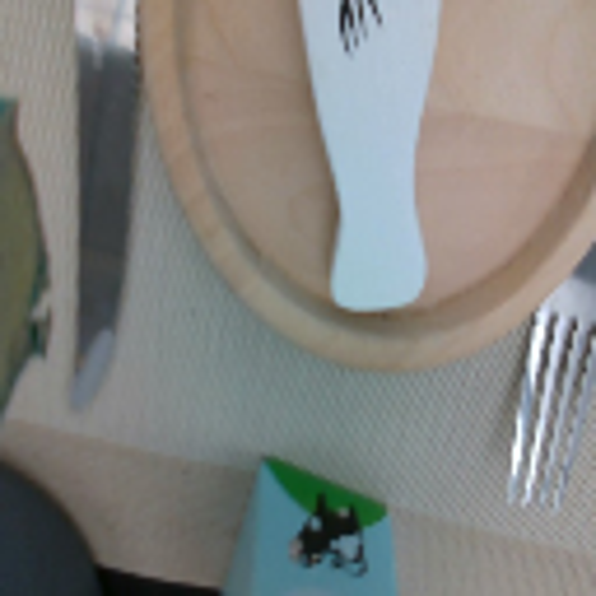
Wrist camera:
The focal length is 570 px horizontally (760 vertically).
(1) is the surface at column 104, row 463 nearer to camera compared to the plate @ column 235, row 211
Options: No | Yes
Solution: No
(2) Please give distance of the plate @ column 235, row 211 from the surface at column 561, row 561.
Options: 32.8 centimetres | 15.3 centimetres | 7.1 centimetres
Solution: 15.3 centimetres
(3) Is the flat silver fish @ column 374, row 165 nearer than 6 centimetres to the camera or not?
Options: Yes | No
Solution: No
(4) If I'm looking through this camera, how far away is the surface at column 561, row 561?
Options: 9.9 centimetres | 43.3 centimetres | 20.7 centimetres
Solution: 20.7 centimetres
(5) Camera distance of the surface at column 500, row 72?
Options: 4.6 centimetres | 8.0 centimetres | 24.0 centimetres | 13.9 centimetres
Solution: 13.9 centimetres
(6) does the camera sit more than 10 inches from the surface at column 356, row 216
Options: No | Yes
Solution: No
